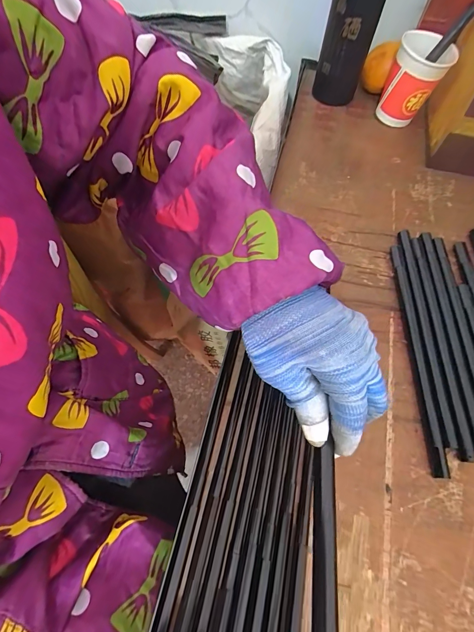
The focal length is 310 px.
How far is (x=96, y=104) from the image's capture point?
7.59 inches

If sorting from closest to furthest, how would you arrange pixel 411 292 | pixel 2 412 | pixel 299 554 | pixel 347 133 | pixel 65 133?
1. pixel 2 412
2. pixel 65 133
3. pixel 299 554
4. pixel 411 292
5. pixel 347 133

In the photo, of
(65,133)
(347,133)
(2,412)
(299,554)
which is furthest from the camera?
(347,133)

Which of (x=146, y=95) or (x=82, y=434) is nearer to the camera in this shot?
(x=146, y=95)

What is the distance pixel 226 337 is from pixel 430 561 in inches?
19.27

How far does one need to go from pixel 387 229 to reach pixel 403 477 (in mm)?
267

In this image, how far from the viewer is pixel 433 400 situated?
0.924 ft

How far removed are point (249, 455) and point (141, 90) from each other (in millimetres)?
277

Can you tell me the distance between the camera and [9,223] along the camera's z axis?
0.151 meters

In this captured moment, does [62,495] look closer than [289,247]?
No

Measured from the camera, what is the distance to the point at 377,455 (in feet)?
0.857

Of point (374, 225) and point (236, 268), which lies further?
point (374, 225)

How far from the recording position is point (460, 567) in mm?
230

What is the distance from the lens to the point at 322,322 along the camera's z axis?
0.171 metres

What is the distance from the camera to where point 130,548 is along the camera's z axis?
270 mm

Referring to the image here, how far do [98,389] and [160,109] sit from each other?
0.268 m

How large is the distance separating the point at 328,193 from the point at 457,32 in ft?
0.891

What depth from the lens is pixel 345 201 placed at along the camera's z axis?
388 millimetres

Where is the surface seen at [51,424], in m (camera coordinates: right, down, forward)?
(-0.167, 0.098, 0.280)

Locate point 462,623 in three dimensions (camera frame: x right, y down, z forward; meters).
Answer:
(0.158, 0.215, 0.216)

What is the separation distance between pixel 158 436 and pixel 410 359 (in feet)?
0.956

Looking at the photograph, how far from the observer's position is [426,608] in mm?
218

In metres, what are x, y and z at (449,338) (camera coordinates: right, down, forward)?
(0.213, 0.023, 0.310)
